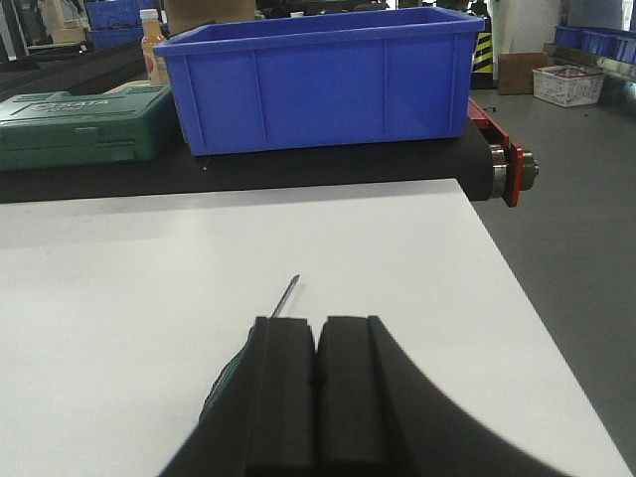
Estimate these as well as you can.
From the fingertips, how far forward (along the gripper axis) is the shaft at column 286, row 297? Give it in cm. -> around 33.3 cm
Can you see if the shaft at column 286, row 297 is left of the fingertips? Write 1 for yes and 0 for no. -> 1
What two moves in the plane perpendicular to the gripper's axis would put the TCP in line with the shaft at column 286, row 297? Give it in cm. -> 2.8 cm left, 17.7 cm down
